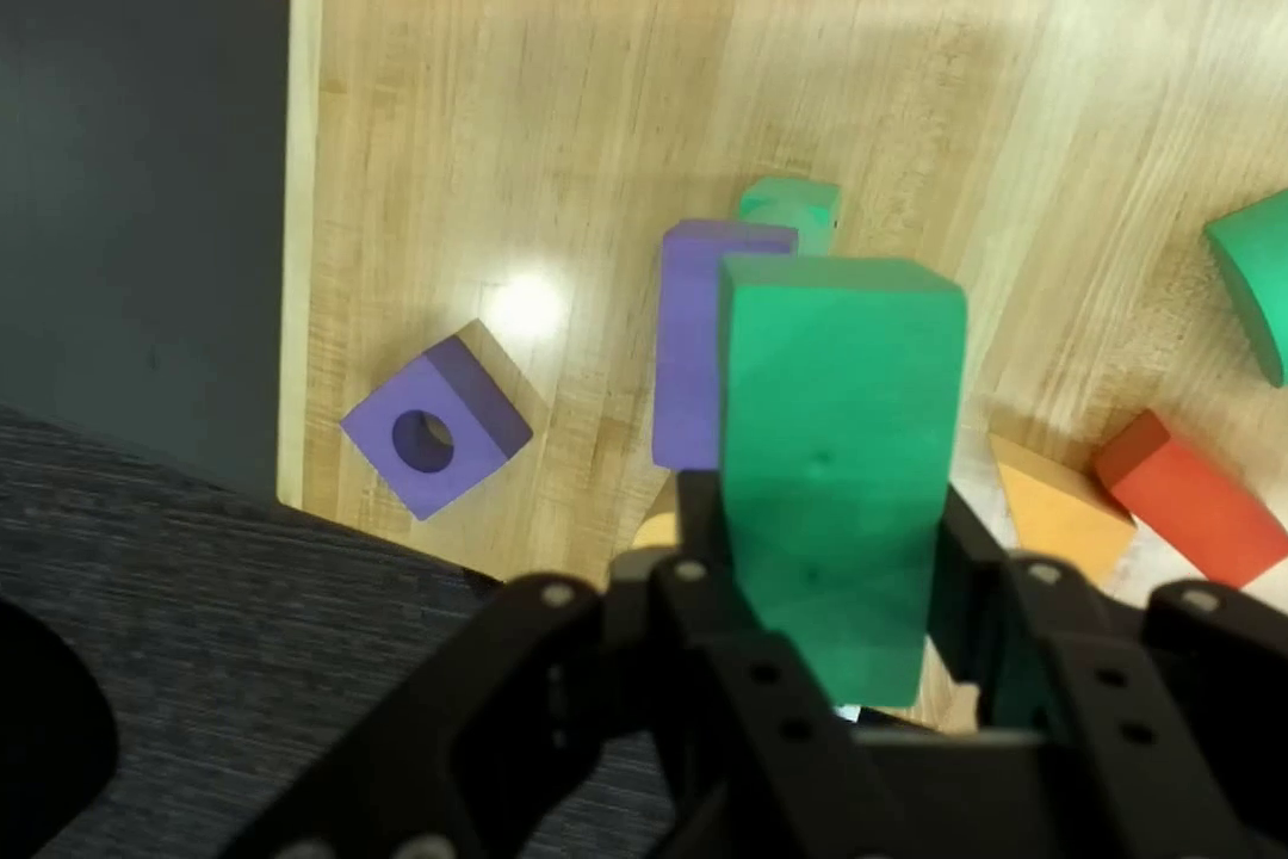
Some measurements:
Question: how far between the long green block @ column 785, row 201 and the red block @ column 1162, row 479
Measure in inches. Roughly is fine. Just the number.
Answer: 8

Question: What is the depth value of the red block @ column 1162, row 479 in inches? Roughly is fine. Just the number.
Answer: 15

